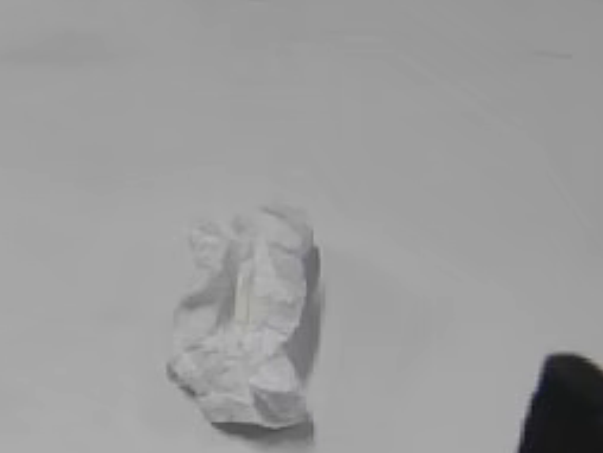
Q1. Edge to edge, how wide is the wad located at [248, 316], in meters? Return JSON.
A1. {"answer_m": 0.044}

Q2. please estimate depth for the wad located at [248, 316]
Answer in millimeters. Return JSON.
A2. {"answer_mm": 374}

